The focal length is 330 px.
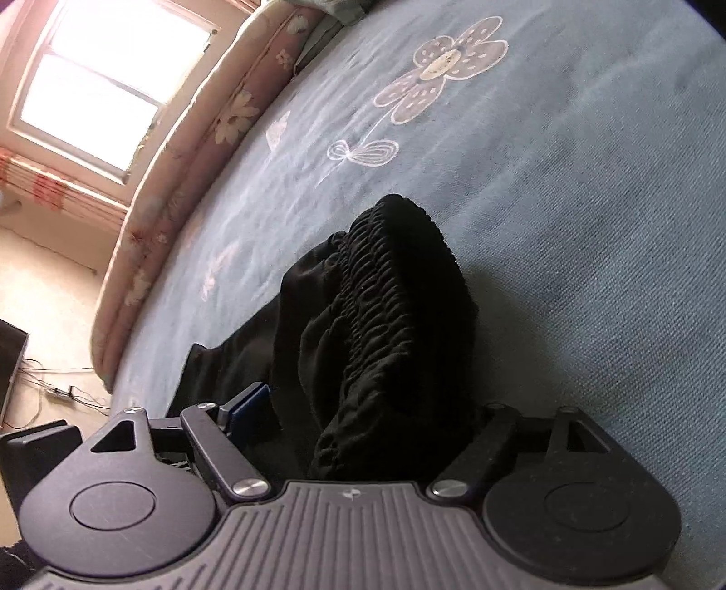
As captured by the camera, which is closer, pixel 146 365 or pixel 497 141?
pixel 497 141

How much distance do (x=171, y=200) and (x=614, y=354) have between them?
3.592 feet

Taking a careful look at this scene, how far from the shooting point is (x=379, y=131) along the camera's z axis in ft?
0.917

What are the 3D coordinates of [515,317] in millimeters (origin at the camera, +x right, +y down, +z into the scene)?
(70, 2, 133)

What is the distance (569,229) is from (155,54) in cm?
273.3

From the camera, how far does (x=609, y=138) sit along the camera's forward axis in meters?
0.112

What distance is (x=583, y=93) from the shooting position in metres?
0.128

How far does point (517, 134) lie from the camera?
15.9cm

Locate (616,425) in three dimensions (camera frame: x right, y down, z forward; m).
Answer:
(0.093, 0.040, 0.086)

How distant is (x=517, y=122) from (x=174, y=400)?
473 mm

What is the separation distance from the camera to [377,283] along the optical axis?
4.74 inches

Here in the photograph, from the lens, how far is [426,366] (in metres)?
0.101

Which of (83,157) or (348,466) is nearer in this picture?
(348,466)

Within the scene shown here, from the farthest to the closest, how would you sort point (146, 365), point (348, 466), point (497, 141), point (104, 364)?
point (104, 364)
point (146, 365)
point (497, 141)
point (348, 466)

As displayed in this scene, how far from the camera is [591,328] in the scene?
0.345 feet

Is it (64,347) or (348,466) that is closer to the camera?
(348,466)

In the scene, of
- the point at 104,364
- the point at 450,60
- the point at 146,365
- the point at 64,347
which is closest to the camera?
the point at 450,60

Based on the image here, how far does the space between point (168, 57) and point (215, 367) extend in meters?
2.548

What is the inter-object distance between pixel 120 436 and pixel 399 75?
0.385 metres

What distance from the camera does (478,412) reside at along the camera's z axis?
0.318 feet

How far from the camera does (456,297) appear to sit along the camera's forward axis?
4.73 inches

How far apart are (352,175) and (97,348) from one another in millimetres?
1554

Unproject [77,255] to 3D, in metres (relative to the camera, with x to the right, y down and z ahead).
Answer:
(-2.270, -0.473, 2.115)
